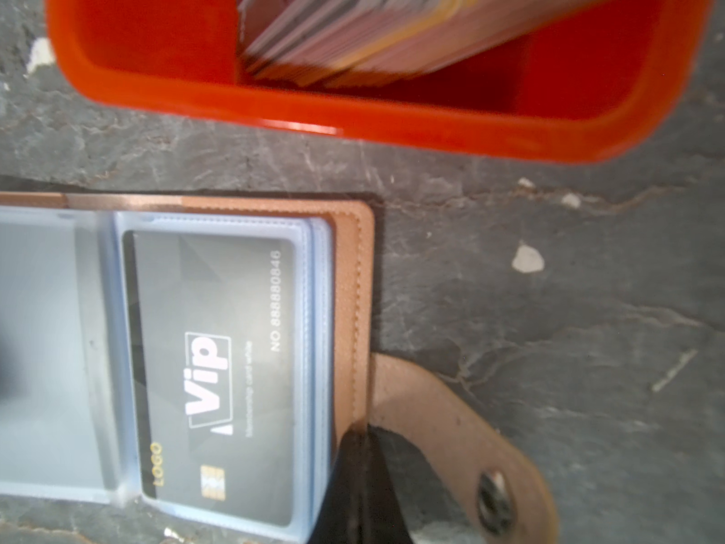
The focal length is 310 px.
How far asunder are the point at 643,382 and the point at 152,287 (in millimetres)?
140

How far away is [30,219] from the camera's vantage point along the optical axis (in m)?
0.092

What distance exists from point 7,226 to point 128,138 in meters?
0.044

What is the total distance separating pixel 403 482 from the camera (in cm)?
9.7

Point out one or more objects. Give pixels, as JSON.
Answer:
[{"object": "orange tray", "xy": [368, 123]}]

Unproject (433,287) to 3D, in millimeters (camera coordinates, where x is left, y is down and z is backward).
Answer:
(-20, 4, -86)

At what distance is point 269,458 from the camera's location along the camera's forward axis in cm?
9.4

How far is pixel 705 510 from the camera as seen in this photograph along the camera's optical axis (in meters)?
0.083

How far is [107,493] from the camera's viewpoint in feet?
0.344

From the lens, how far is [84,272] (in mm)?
91

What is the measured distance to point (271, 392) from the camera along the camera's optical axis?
0.090 metres

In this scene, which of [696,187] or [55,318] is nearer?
[696,187]

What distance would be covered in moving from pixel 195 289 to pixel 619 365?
11.9 cm

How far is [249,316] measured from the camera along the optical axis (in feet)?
0.287

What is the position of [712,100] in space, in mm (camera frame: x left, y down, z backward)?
(-79, -36, -70)

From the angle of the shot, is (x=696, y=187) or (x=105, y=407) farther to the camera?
(x=105, y=407)

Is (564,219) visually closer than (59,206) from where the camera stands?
Yes

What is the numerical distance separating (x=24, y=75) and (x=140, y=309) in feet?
0.276
